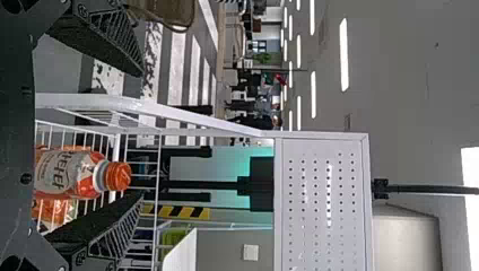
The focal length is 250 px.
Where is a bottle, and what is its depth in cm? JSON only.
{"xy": [75, 174], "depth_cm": 28.8}
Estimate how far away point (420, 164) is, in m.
2.235
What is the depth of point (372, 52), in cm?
331.6
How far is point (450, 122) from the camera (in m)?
1.943
